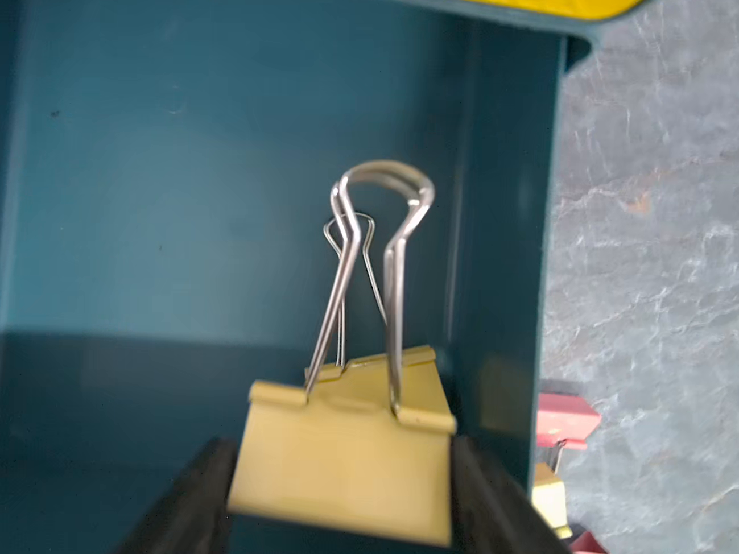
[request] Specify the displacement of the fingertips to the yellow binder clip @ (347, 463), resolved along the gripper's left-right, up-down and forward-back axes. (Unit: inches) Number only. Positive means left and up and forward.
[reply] [0.0, 0.3, -0.2]
